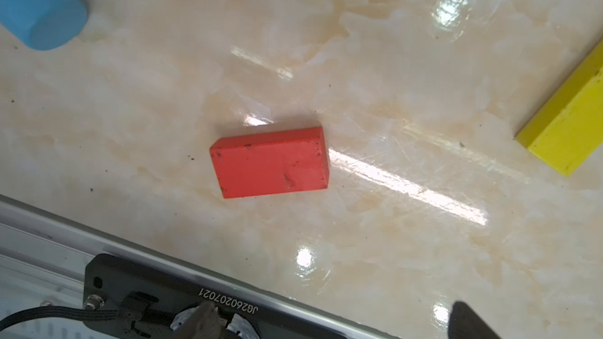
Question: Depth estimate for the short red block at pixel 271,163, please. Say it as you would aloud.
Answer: six inches

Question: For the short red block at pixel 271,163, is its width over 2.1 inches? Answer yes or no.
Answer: no

